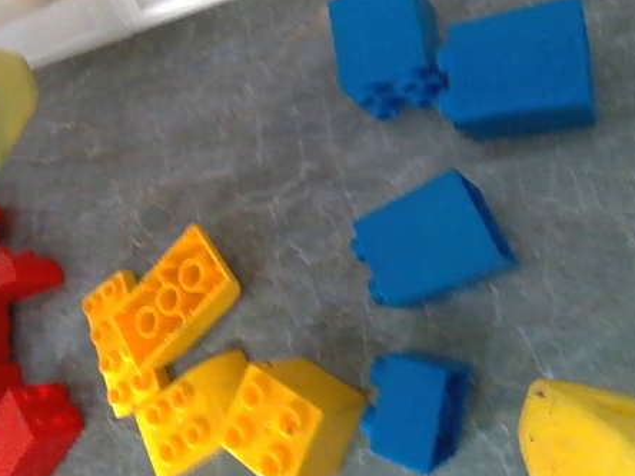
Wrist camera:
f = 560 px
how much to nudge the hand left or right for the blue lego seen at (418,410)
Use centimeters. From here, 5.4 centimeters right.
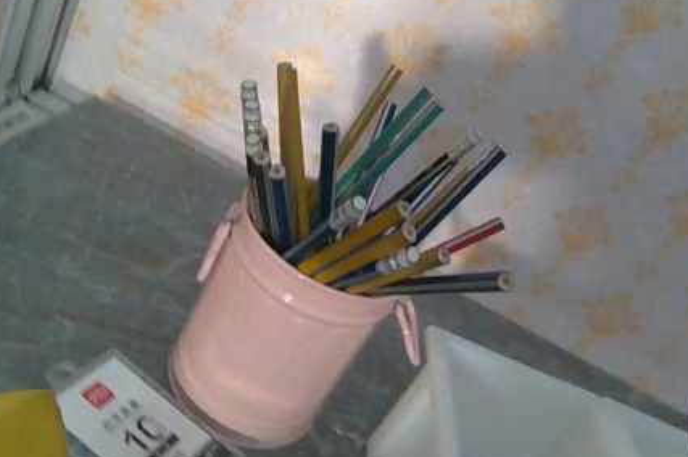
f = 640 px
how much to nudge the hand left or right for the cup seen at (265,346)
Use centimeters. From here, 5.2 centimeters left.
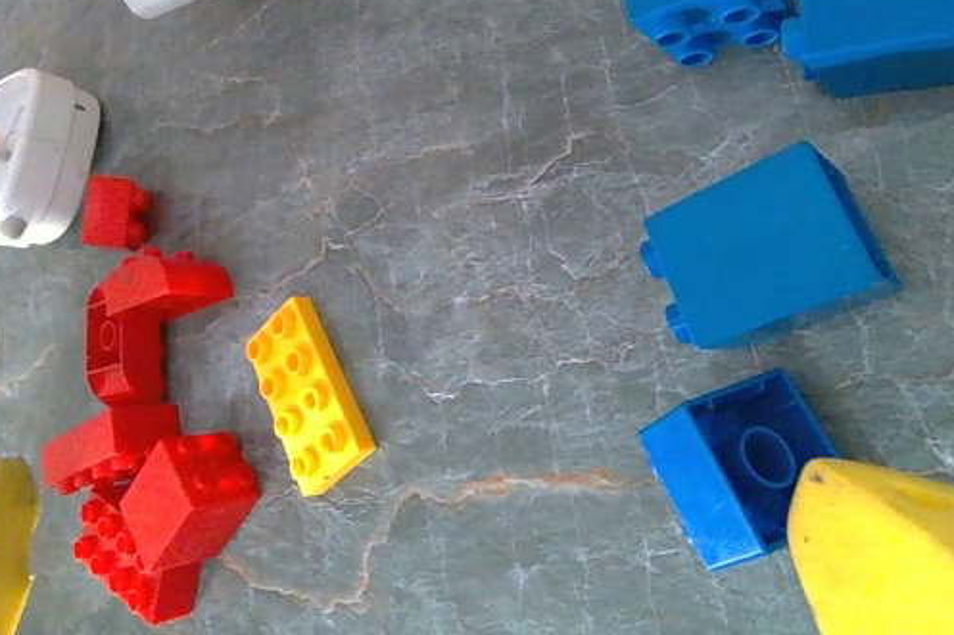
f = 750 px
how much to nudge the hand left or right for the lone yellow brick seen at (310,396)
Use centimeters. From here, 3.6 centimeters left.
